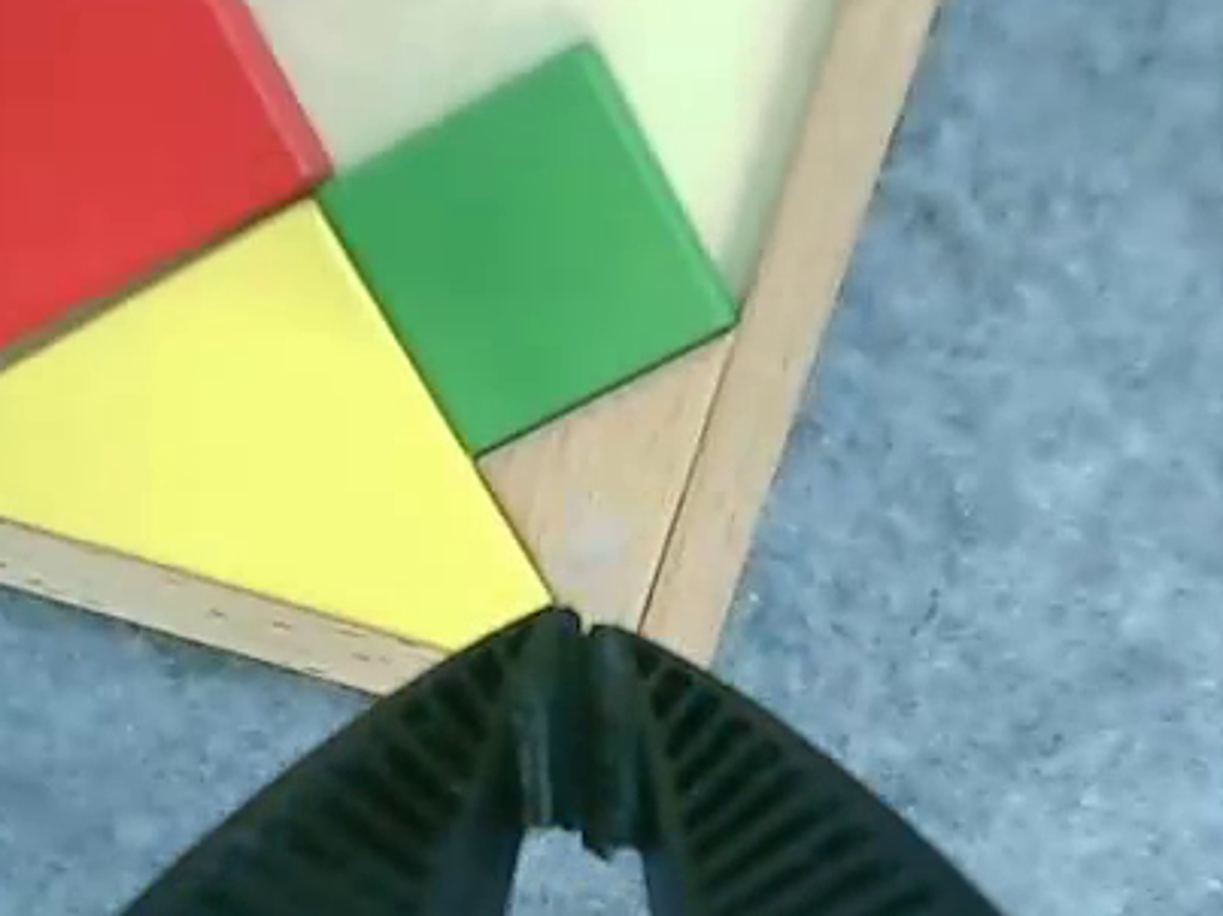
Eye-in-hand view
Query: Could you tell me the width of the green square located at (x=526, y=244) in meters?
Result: 0.036
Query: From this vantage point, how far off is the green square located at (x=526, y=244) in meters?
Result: 0.153
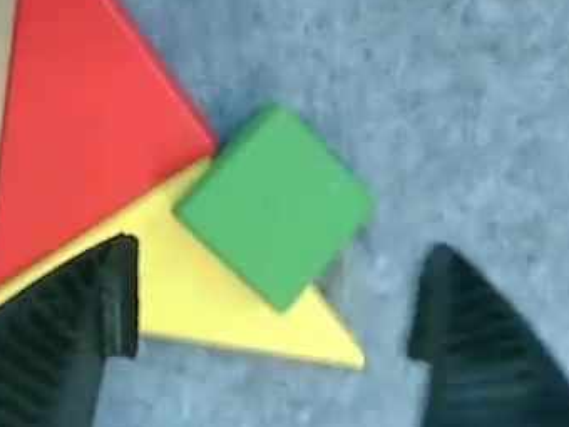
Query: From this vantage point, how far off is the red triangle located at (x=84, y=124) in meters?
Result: 0.169
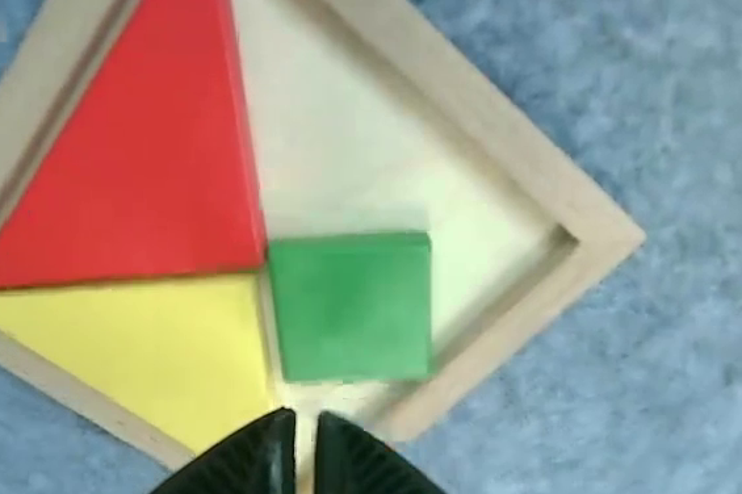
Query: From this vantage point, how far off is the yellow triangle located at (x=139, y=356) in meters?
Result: 0.141
